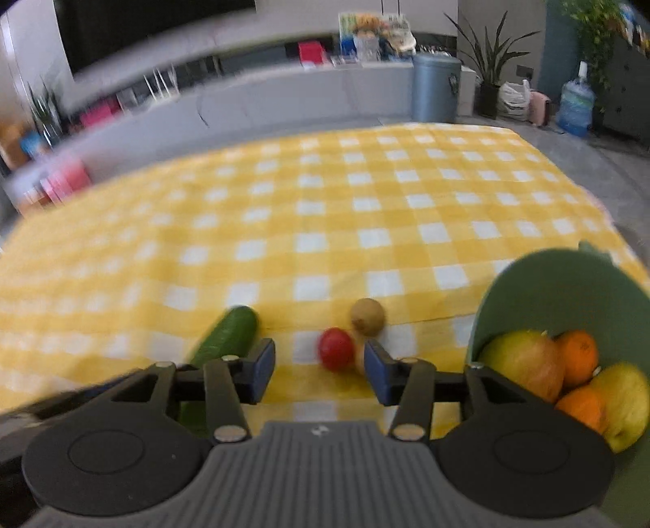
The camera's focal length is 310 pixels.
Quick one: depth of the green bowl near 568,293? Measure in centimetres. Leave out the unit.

15.5

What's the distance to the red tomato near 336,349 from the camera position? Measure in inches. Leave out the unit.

7.6

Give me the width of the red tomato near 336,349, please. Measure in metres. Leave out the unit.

0.026

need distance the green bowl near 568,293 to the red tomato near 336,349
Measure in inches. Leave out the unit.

6.6

